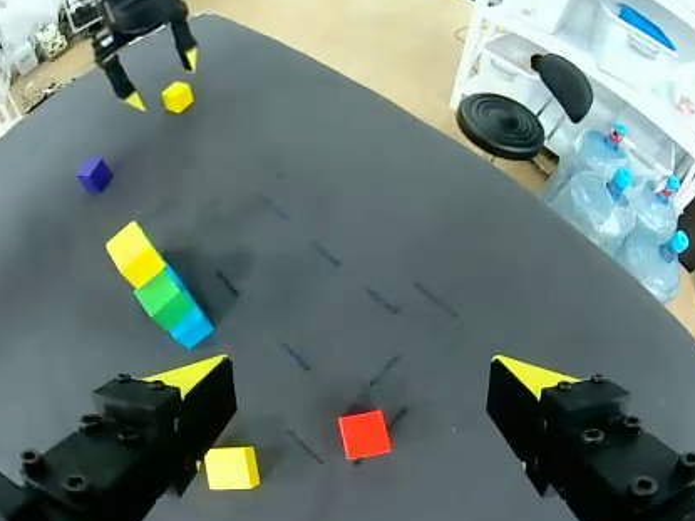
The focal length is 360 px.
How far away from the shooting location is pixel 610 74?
859mm

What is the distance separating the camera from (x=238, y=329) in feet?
0.925

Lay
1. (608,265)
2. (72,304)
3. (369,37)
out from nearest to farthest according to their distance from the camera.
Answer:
(72,304) < (608,265) < (369,37)

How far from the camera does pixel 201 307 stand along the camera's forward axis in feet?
0.950

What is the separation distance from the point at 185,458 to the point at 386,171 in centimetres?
34.2

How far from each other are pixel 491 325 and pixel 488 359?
3.1 cm

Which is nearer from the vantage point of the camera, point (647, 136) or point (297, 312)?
point (297, 312)

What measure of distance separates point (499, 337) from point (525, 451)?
0.722 feet

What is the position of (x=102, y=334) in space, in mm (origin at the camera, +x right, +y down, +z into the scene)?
(-231, 73, 271)

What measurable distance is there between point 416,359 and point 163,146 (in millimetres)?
380

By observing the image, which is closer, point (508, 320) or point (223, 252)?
point (508, 320)

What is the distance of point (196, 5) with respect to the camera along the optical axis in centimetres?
231.1

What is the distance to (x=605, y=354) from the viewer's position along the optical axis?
0.878 ft

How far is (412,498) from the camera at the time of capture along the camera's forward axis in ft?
0.714

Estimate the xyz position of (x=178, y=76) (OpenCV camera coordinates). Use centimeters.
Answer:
(-28.0, -29.0, 46.8)

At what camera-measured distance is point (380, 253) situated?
0.320 m

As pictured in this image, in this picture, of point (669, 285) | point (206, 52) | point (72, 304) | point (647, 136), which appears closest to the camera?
point (72, 304)

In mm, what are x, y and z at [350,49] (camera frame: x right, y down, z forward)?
(1, -1244, 1829)

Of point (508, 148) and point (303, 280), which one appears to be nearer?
point (303, 280)

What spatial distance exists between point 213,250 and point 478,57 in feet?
4.924

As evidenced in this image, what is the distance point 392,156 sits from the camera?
14.94 inches

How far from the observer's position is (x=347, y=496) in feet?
0.718

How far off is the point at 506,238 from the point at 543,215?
0.209 feet
